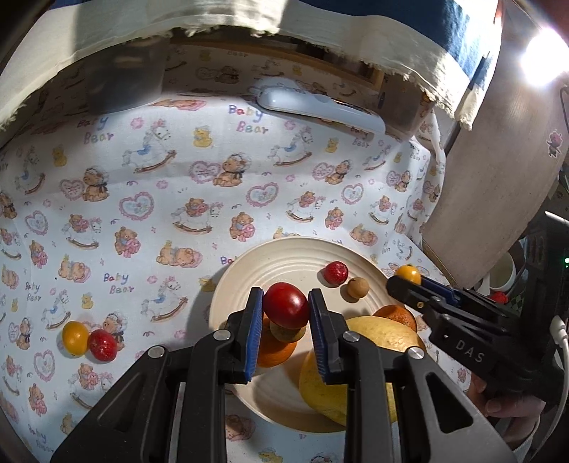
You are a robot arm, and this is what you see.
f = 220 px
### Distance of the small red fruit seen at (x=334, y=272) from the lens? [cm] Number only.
21.9

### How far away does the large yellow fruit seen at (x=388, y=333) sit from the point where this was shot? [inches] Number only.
4.2

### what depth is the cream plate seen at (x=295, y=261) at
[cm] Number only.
23.3

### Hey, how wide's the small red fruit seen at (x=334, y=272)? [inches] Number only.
1.0

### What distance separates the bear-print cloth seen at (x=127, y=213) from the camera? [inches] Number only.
6.6

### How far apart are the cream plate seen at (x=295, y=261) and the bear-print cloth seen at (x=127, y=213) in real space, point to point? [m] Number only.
0.180

